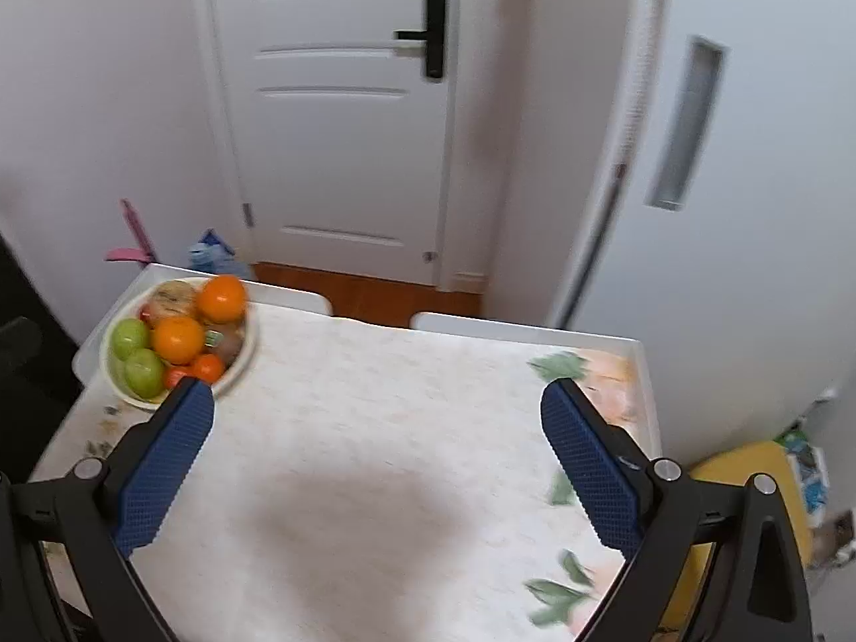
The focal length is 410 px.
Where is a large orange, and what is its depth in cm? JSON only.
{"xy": [223, 296], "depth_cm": 42.8}
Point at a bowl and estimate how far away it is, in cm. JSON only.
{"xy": [112, 367], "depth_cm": 40.0}
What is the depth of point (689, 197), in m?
0.352
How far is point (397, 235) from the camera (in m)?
1.482
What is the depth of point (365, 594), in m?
0.254
